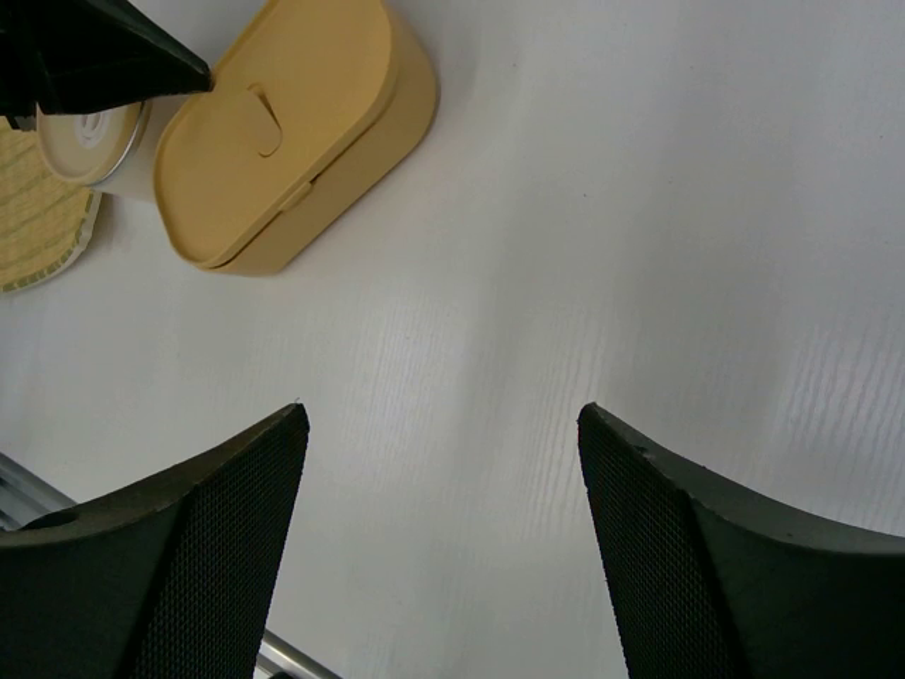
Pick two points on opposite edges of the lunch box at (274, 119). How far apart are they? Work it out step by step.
Actual span ≈ 11.7 cm
Edges: (220, 61), (352, 203)
Apparent span = sqrt((352 - 220)^2 + (203 - 61)^2) = 194 px
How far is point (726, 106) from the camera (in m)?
0.24
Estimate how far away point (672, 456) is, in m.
0.11
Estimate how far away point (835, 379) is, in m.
0.22
